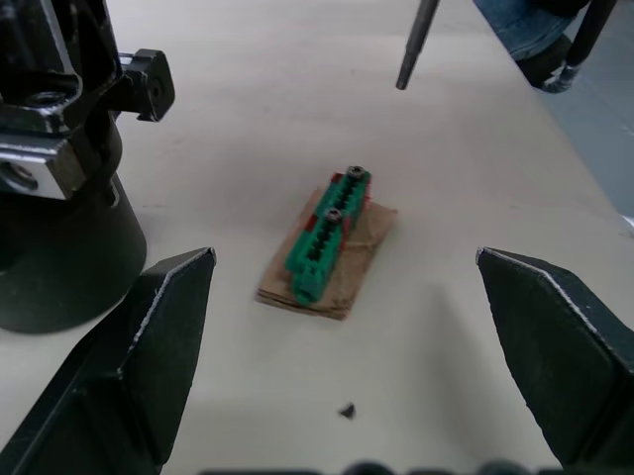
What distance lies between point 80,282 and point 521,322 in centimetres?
10.4

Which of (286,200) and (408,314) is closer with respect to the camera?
(408,314)

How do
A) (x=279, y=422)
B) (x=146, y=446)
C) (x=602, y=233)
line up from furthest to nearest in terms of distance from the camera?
(x=602, y=233), (x=279, y=422), (x=146, y=446)

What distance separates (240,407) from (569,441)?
0.218ft

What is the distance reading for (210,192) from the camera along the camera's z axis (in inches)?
5.57

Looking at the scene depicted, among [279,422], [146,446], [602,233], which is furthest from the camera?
[602,233]

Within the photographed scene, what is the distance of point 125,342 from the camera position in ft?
0.20

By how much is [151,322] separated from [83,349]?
0.01 meters

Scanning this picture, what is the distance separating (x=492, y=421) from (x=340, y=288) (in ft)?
0.16

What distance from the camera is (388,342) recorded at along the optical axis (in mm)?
105

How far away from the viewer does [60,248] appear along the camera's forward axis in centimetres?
8.8

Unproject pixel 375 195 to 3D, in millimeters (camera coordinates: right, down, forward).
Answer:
(21, -14, 144)

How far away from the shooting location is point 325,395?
0.10 metres

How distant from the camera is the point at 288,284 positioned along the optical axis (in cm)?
11.4

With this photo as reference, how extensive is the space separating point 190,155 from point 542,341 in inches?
5.27

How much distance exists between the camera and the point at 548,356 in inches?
2.80

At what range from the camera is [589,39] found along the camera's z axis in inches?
31.70

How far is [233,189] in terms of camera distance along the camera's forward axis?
5.64 inches

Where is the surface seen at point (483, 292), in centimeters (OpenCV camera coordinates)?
(5.0, 1.7, 11.7)

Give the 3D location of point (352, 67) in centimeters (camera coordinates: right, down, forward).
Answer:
(1.9, -9.0, 21.1)

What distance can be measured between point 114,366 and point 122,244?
56 millimetres

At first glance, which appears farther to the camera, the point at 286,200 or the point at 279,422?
the point at 286,200

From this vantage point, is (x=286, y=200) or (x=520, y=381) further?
(x=286, y=200)
